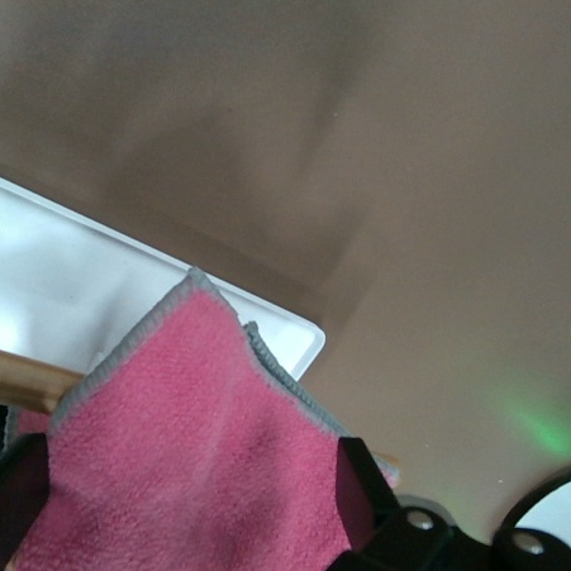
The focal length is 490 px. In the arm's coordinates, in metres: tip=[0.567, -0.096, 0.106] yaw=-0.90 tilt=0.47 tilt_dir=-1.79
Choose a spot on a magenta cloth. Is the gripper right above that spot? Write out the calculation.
Magenta cloth: pixel (194, 439)
Going straight down, the gripper lands at: (192, 463)
Offset right in the image ≈ 0.003 m
Offset up in the image ≈ 0.005 m
Image right, in the arm's axes = (cos(yaw), sin(yaw)) = (cos(-0.90), sin(-0.90)) = (0.622, -0.783)
Image up, in the arm's axes = (-sin(yaw), cos(yaw)) = (0.783, 0.622)
Move = offset right × image right + offset up × image up = 0.003 × (0.622, -0.783) + 0.005 × (0.783, 0.622) = (0.006, 0.001) m
Goal = tip + move = (0.567, -0.096) + (0.006, 0.001) = (0.573, -0.095) m
Length of the move = √(0.006² + 0.001²) = 0.006 m
Lined up (within 0.02 m)? 0.006 < 0.02, so yes
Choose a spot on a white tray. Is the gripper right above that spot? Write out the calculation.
White tray: pixel (6, 248)
Going straight down, the gripper lands at: (192, 463)
Offset right in the image ≈ -0.056 m
Offset up in the image ≈ 0.047 m
Image right, in the arm's axes = (cos(yaw), sin(yaw)) = (cos(-0.90), sin(-0.90)) = (0.622, -0.783)
Image up, in the arm's axes = (-sin(yaw), cos(yaw)) = (0.783, 0.622)
Move = offset right × image right + offset up × image up = -0.056 × (0.622, -0.783) + 0.047 × (0.783, 0.622) = (0.002, 0.073) m
Goal = tip + move = (0.567, -0.096) + (0.002, 0.073) = (0.569, -0.023) m
Length of the move = √(0.002² + 0.073²) = 0.073 m
Lined up (within 0.02 m)? 0.073 ≥ 0.02, so no
